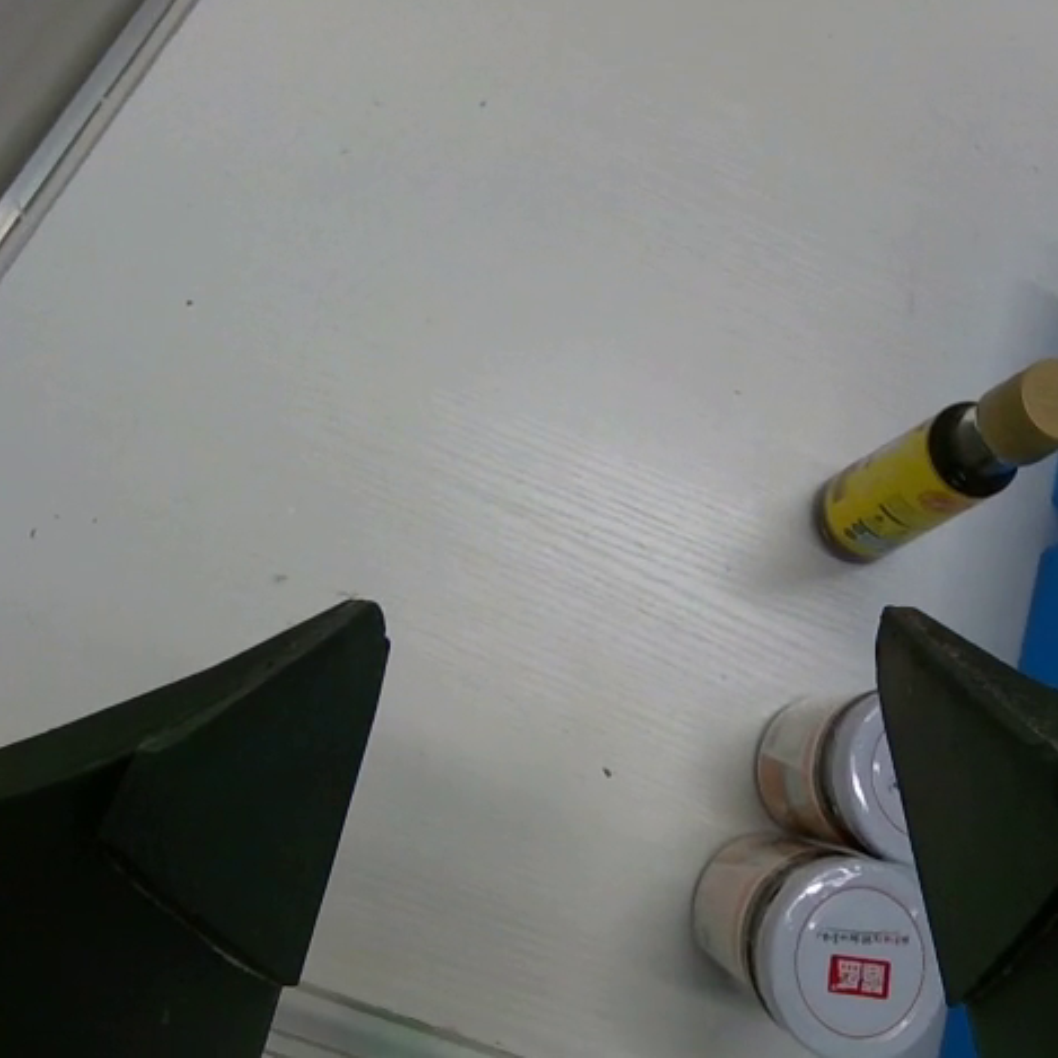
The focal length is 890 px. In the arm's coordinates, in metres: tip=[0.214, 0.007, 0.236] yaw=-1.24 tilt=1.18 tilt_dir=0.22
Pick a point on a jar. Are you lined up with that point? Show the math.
Jar: at (817, 928)
Going straight down, the gripper lands at: (505, 714)
Gap right in the image ≈ 0.093 m
Gap up in the image ≈ -0.070 m
Image right, in the arm's axes = (cos(yaw), sin(yaw)) = (cos(-1.24), sin(-1.24)) = (0.325, -0.946)
Image up, in the arm's axes = (-sin(yaw), cos(yaw)) = (0.946, 0.325)
Move = gap right * image right + gap up * image up = 0.093 * (0.325, -0.946) + (-0.070) * (0.946, 0.325) = (-0.036, -0.111) m
New position = tip + move = (0.214, 0.007) + (-0.036, -0.111) = (0.178, -0.104) m
Distance to move = sqrt((-0.036)^2 + (-0.111)^2) = 0.117 m
Lined up (within 0.02 m)? 0.117 >= 0.02, so no
